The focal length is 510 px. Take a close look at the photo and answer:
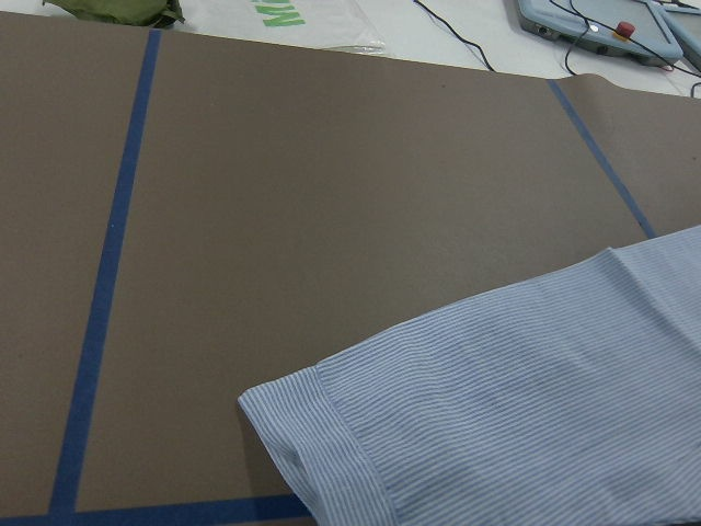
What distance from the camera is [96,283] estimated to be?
28.1 centimetres

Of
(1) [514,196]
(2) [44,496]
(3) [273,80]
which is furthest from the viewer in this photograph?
(3) [273,80]

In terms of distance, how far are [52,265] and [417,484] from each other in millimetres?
227

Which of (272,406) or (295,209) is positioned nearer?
(272,406)

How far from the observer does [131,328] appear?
269 millimetres

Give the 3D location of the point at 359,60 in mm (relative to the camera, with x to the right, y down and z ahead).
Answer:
(8, -198, 491)

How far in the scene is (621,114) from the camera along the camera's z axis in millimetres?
532

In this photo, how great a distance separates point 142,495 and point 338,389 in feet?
0.336

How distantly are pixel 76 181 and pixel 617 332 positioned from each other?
0.365 metres

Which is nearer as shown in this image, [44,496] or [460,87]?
[44,496]

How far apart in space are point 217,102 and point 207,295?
0.187 meters

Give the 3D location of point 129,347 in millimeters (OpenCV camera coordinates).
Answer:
(-114, 42, 262)

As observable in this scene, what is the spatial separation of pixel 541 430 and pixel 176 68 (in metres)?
0.382

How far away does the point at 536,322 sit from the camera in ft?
1.076

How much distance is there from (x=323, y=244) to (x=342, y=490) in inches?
6.15

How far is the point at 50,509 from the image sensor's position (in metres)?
0.210

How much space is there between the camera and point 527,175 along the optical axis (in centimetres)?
43.1

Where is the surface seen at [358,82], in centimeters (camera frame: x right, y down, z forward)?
(0.7, -16.8, 46.6)

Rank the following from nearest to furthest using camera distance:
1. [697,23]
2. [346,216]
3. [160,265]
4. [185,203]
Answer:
[160,265] < [185,203] < [346,216] < [697,23]

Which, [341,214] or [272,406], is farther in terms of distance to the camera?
[341,214]

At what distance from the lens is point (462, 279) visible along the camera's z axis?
341 mm

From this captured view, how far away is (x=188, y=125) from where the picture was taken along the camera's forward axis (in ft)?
1.246

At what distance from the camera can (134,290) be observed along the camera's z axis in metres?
0.283
